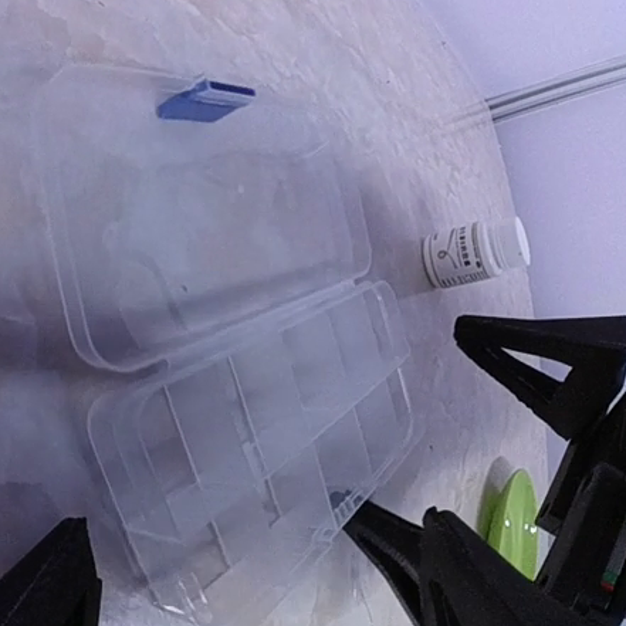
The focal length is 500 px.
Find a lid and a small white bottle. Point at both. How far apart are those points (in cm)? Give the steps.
Lid: at (190, 226), depth ≈ 14.3 cm
Small white bottle: at (474, 251), depth ≈ 25.9 cm
Difference in the image plane ≈ 14.1 cm
Depth difference = 25.9 - 14.3 = 11.6 cm
Total distance = √(difference in the image plane² + depth difference²) = √(14.1² + 11.6²) = 18.3 cm
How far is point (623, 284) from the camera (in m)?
0.561
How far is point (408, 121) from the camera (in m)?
0.319
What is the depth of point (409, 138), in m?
0.312
